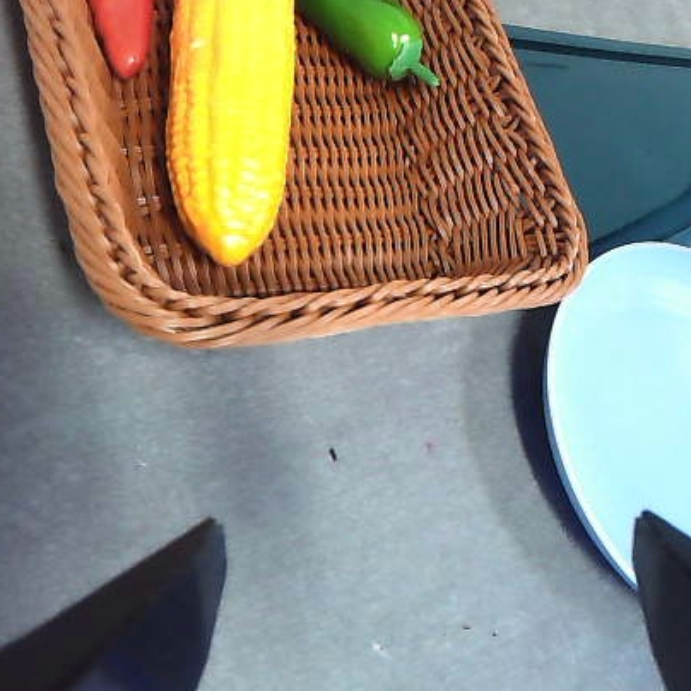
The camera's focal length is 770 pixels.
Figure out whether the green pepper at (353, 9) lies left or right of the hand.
left
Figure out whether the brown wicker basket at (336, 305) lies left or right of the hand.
left
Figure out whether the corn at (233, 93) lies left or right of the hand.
left
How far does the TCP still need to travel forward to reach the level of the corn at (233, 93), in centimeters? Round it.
approx. 19 centimeters
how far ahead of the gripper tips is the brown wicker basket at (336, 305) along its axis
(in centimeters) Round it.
approx. 14 centimeters
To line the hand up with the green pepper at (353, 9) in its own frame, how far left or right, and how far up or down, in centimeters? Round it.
left 4 centimeters and up 9 centimeters
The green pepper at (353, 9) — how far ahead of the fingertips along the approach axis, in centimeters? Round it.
approx. 27 centimeters
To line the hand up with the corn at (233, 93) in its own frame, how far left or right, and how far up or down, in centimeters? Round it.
left 7 centimeters and up 6 centimeters
